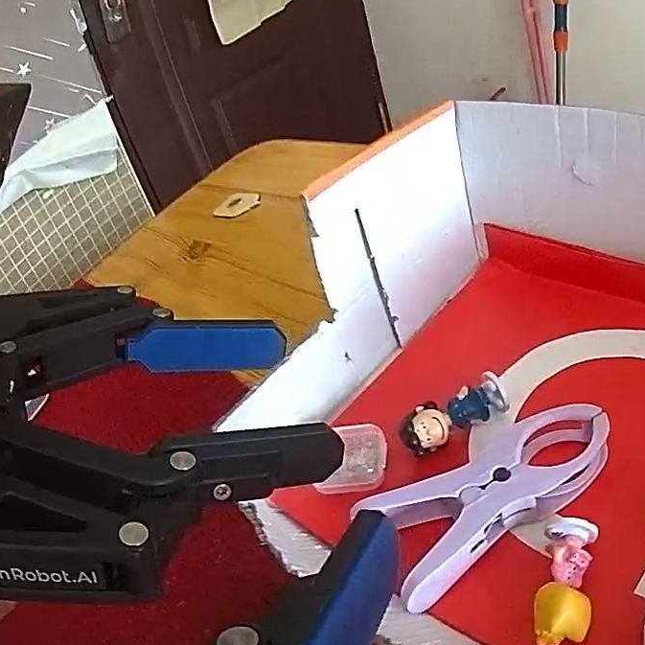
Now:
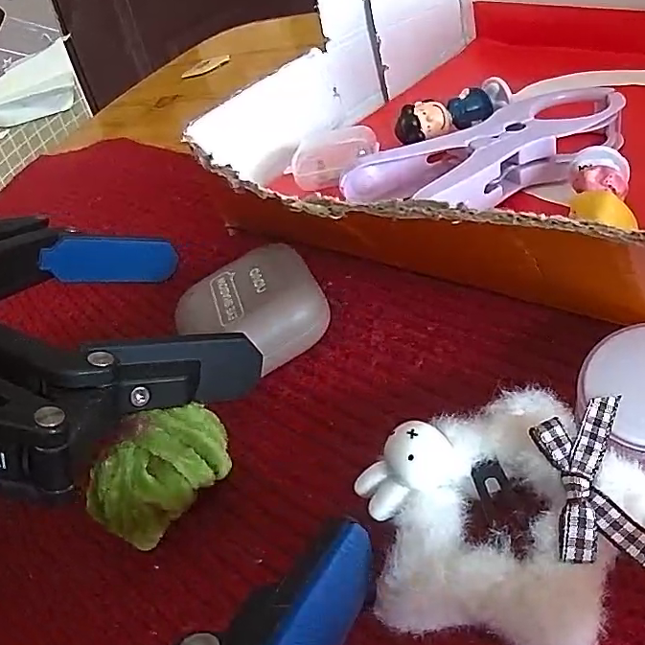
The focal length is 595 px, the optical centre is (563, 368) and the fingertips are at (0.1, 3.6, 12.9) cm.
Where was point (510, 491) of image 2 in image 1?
out of view
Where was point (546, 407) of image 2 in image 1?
out of view
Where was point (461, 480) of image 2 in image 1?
out of view
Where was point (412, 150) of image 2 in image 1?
[408, 494]
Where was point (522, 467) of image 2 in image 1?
out of view
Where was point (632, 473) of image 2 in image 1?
out of view
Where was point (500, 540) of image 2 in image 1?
out of view
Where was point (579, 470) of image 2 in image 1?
out of view
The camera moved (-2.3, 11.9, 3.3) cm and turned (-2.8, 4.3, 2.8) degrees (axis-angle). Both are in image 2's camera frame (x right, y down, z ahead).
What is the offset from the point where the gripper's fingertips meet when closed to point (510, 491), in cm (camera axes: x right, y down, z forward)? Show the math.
Match in image 1: out of view, so can't triangulate
Depth by eye ≈ 12.4 cm
Right of the camera = (x − centre x) × depth ÷ focal length = (510 − 563) × 12.4 ÷ 595 = -1.1 cm
Down from the camera = (y − centre y) × depth ÷ focal length = (491 − 368) × 12.4 ÷ 595 = 2.6 cm
From the fingertips = (right, down, depth) − fingertips = (-1.1, 2.6, 12.4) − (0.1, 3.6, 12.9) = (-1.2, -1.0, -0.5) cm
Would closing now pinch that exact spot? maybe
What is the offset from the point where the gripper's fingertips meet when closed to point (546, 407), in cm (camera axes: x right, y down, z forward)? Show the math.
Match in image 1: out of view, so can't triangulate
Depth by eye ≈ 13.4 cm
Right of the camera = (x − centre x) × depth ÷ focal length = (546 − 563) × 13.4 ÷ 595 = -0.4 cm
Down from the camera = (y − centre y) × depth ÷ focal length = (407 − 368) × 13.4 ÷ 595 = 0.9 cm
From the fingertips = (right, down, depth) − fingertips = (-0.4, 0.9, 13.4) − (0.1, 3.6, 12.9) = (-0.5, -2.7, 0.5) cm
Would closing now pinch that exact spot? no
